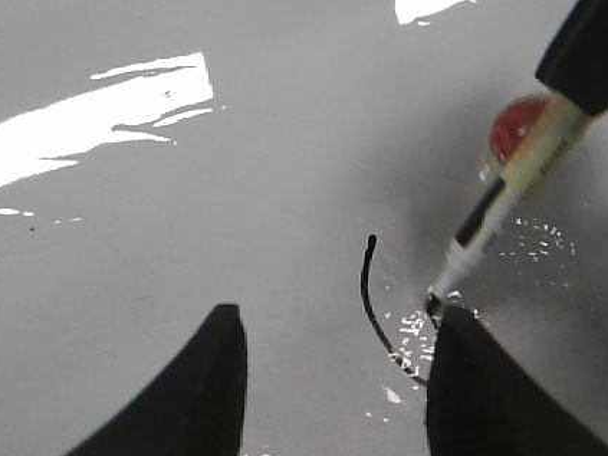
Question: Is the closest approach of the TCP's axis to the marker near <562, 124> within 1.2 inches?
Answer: no

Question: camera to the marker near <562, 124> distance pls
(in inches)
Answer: 9.1

